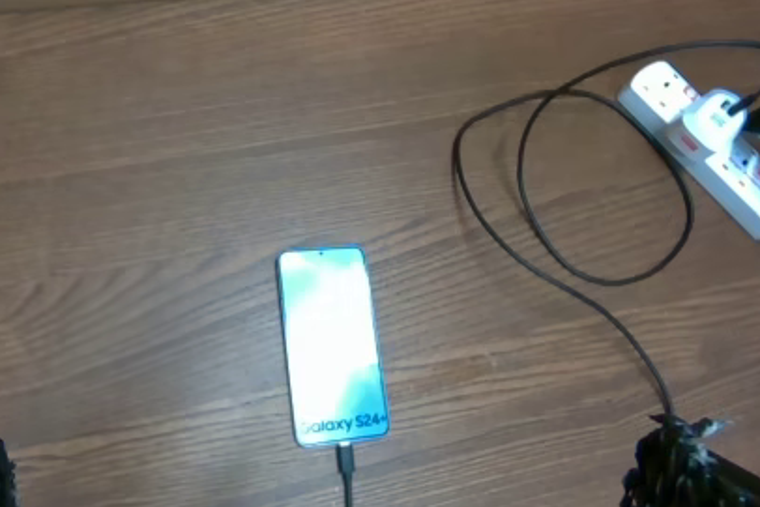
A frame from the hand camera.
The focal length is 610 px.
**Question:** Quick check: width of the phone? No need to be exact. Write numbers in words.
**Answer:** Eight centimetres

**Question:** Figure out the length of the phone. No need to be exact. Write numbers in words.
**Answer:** Fifteen centimetres

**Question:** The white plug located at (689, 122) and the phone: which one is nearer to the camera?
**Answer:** The phone

